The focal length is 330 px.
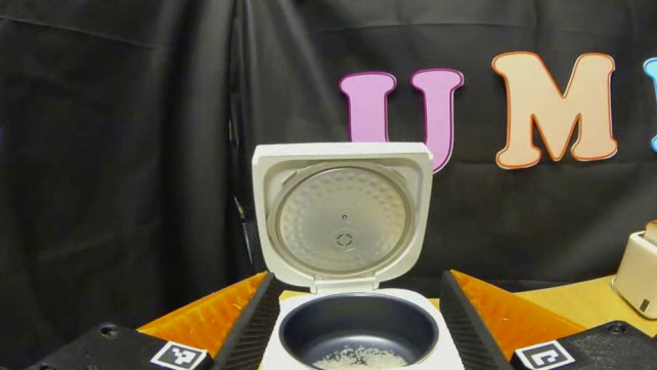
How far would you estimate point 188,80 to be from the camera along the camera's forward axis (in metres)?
0.687

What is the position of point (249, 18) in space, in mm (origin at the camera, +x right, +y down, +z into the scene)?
(-236, -513, 786)

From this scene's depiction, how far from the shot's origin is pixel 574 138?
2.184 feet

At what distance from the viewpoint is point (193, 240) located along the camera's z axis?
73.2 cm

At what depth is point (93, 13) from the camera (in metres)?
0.371

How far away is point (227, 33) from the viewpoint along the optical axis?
0.758m

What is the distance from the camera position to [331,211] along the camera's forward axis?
0.432 m

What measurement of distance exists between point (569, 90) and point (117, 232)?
3.480 feet

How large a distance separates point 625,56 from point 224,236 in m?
1.229

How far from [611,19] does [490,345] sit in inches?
40.70

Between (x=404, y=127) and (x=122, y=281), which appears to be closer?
(x=122, y=281)

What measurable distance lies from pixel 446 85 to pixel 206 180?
64.5 centimetres

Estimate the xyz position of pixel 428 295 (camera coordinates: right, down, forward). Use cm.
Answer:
(27.0, 36.7, 85.5)

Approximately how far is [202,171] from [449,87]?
64.6cm

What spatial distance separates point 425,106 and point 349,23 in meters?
0.339

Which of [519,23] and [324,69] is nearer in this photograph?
[519,23]

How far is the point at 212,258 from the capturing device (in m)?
0.775

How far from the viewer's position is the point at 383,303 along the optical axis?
0.438 m

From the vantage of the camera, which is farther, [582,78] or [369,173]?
[582,78]

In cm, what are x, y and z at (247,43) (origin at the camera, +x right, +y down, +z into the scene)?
(-23.2, -42.6, 79.5)

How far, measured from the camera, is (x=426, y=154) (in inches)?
15.82

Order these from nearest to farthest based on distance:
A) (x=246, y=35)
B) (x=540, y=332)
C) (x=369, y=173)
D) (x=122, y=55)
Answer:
(x=540, y=332), (x=369, y=173), (x=122, y=55), (x=246, y=35)

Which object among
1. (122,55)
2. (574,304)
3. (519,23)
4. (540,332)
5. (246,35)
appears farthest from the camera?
(246,35)
